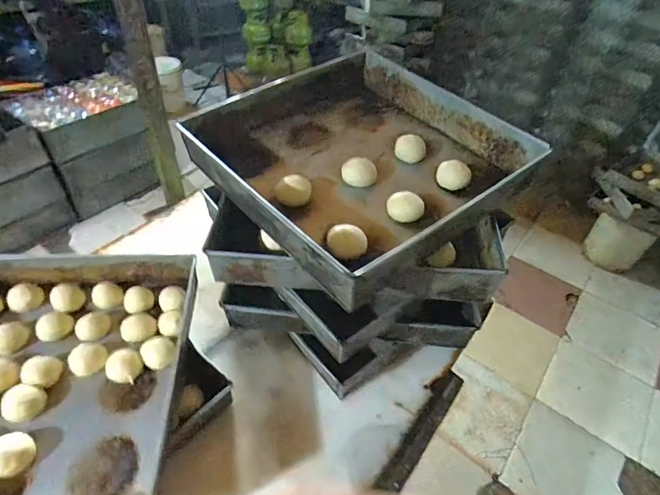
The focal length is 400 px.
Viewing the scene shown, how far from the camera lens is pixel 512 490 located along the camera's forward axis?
1.446 m

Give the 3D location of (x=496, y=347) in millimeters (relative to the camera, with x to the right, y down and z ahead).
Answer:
(754, 451, 1815)

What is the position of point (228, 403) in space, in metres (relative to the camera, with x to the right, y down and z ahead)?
(-0.167, 0.256, 0.658)

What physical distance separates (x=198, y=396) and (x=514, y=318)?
1702mm

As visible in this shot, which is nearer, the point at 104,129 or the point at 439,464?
the point at 439,464

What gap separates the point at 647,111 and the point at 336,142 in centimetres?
236.5

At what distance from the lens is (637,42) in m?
2.040

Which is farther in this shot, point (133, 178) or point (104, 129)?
point (133, 178)

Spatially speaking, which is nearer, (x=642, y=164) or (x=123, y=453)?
(x=123, y=453)

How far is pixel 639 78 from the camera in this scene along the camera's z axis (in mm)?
2164

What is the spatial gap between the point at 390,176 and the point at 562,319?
1.934 metres

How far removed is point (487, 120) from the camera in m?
0.669

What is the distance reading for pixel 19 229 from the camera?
2144 mm

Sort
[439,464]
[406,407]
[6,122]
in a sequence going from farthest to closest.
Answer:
[6,122], [439,464], [406,407]

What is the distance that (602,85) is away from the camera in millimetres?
2282

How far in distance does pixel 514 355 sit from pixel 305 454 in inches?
58.76

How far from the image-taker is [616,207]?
6.665 feet

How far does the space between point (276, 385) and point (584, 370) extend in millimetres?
1672

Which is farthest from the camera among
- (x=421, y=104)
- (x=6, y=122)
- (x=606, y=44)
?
(x=606, y=44)

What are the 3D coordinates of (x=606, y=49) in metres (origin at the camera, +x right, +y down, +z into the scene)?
(1.481, -1.057, 2.143)

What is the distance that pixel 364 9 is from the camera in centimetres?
220.9

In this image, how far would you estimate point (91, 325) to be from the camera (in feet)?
2.126

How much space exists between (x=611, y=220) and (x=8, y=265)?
8.301 feet
